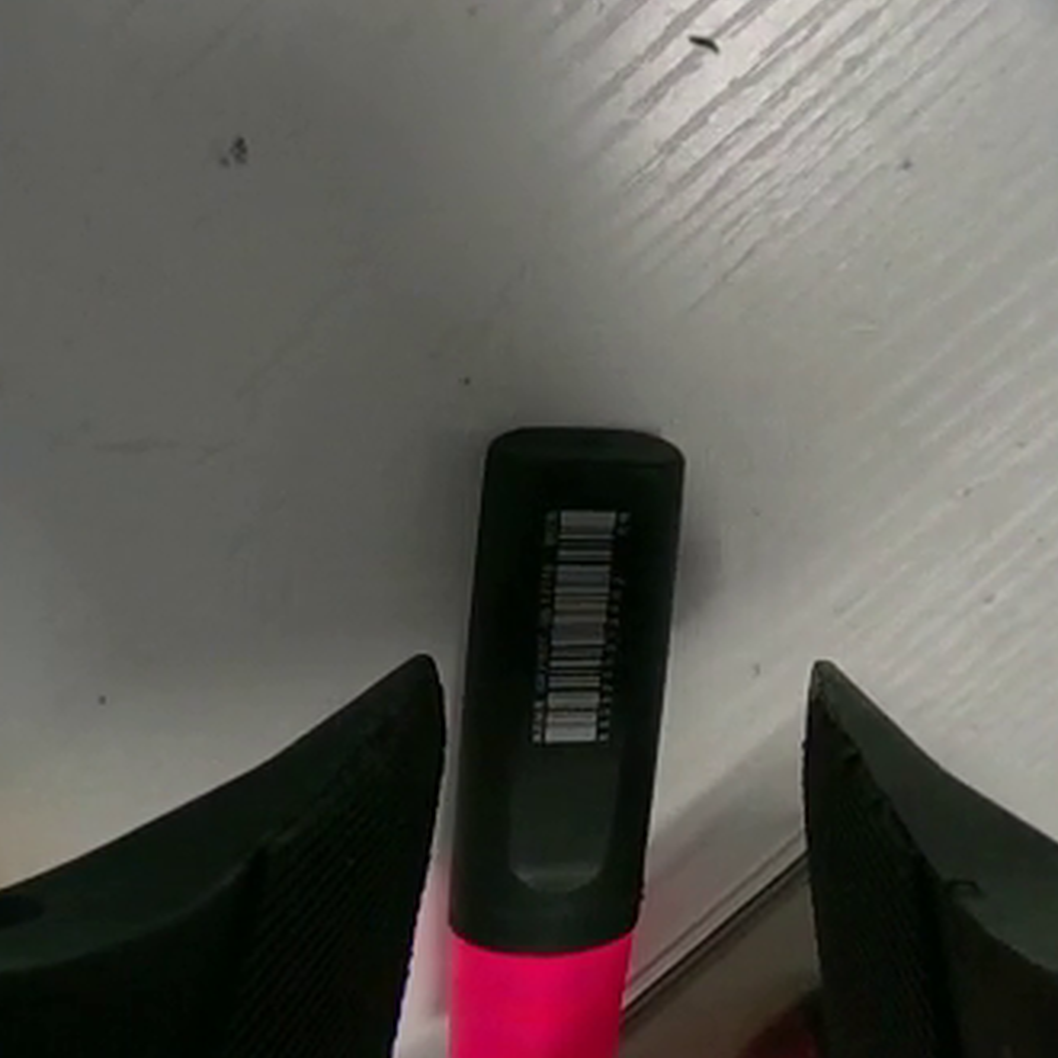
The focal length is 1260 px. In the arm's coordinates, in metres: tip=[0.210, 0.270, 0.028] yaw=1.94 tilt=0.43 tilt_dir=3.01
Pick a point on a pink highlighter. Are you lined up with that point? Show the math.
Pink highlighter: at (565, 665)
Where the gripper would land: (606, 651)
Error right in the image ≈ -0.006 m
Error up in the image ≈ -0.001 m
Image right, in the arm's axes = (cos(yaw), sin(yaw)) = (cos(1.94), sin(1.94)) = (-0.361, 0.933)
Image up, in the arm's axes = (-sin(yaw), cos(yaw)) = (-0.933, -0.361)
Move = error right · image right + error up · image up = -0.006 · (-0.361, 0.933) + (-0.001) · (-0.933, -0.361) = (0.003, -0.005) m
Target = tip + move = (0.210, 0.270) + (0.003, -0.005) = (0.213, 0.265) m
Length of the move = √(0.003² + (-0.005)²) = 0.006 m
Lined up (within 0.02 m)? 0.006 < 0.02, so yes
